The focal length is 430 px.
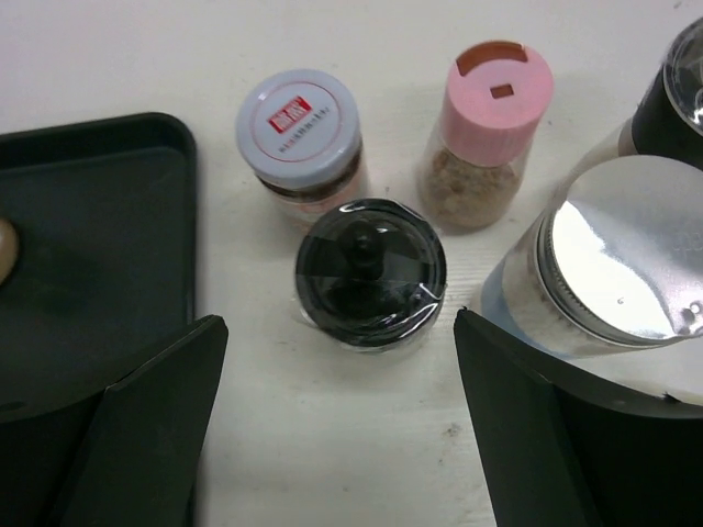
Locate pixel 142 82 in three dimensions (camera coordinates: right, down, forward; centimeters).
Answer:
(-16.9, -14.8, 34.3)

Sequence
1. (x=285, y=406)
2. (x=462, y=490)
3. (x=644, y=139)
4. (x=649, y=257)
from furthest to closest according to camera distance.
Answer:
(x=285, y=406), (x=462, y=490), (x=644, y=139), (x=649, y=257)

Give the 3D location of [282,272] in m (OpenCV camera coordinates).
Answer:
(-0.047, 0.004, 0.291)

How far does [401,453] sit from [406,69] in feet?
0.88

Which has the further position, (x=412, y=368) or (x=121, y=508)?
(x=412, y=368)

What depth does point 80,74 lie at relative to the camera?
1.153 feet

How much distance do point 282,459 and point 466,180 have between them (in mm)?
195

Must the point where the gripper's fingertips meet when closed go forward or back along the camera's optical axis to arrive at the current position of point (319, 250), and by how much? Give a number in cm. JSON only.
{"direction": "forward", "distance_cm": 2.6}

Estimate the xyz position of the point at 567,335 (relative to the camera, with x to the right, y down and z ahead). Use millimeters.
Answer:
(73, 23, 146)

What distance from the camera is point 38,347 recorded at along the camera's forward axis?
0.29m

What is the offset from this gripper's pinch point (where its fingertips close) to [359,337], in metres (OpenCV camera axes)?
(0.007, 0.008, 0.018)

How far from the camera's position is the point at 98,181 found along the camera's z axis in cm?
32.3

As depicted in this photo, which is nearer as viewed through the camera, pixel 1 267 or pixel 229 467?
pixel 229 467

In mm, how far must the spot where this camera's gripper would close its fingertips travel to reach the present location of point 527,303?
69

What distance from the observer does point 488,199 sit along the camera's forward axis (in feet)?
0.81

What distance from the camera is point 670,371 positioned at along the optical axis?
250mm

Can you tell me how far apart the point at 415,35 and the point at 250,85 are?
132 millimetres

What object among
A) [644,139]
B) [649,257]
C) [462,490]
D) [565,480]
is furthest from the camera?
[462,490]

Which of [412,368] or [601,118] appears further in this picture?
[601,118]

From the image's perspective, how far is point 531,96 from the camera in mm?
187

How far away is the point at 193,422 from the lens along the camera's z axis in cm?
12.0

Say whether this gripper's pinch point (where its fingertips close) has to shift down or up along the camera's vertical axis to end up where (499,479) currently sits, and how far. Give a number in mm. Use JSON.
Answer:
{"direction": "down", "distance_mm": 32}

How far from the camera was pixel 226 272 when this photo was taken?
29.5 centimetres

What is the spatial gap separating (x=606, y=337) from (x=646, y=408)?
0.07m

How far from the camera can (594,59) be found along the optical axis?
30.7 centimetres

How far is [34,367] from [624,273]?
0.34 m

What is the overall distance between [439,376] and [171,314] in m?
0.18
